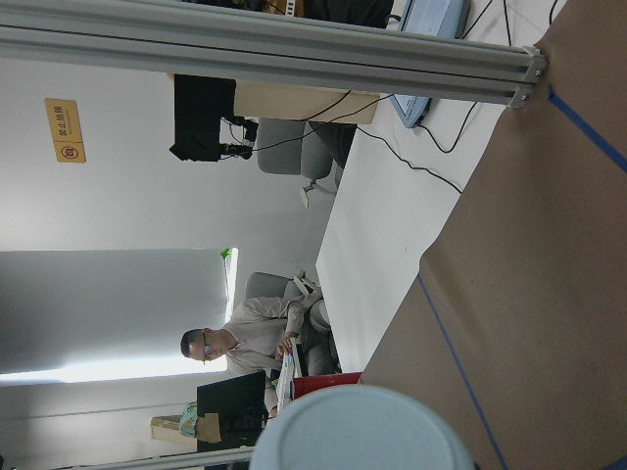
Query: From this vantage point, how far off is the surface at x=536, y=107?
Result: approximately 55.3 centimeters
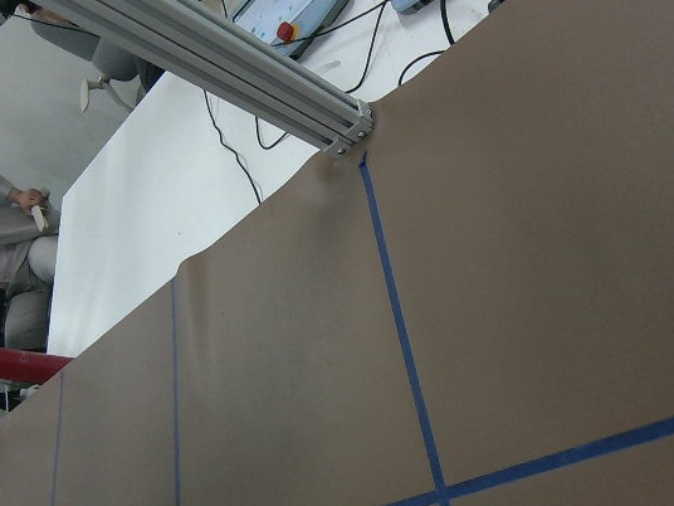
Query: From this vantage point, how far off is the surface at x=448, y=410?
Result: approximately 47.8 centimeters
